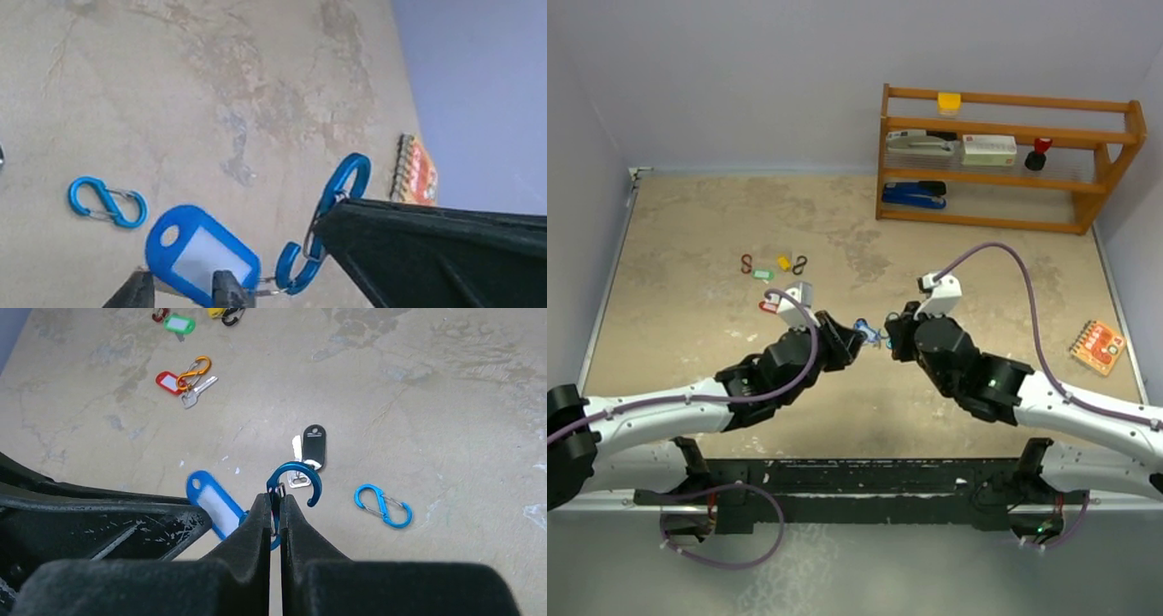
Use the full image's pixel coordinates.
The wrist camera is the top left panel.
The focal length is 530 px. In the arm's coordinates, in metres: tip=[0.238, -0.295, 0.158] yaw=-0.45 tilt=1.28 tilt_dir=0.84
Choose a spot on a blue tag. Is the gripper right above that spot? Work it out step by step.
Blue tag: at (202, 253)
Spot straight below the gripper: (182, 282)
Error right in the picture: about -0.002 m
Error up in the picture: about 0.006 m
Picture right, in the arm's axes = (cos(yaw), sin(yaw)) = (cos(-0.45), sin(-0.45)) = (0.900, -0.435)
Picture up, in the arm's axes = (-sin(yaw), cos(yaw)) = (0.435, 0.900)
Move = error right * picture right + error up * picture up = -0.002 * (0.900, -0.435) + 0.006 * (0.435, 0.900) = (0.001, 0.006) m
Goal = tip + move = (0.238, -0.295) + (0.001, 0.006) = (0.239, -0.289) m
Distance to move = sqrt(0.001^2 + 0.006^2) = 0.006 m
Lined up (within 0.02 m)? 0.006 < 0.02, so yes
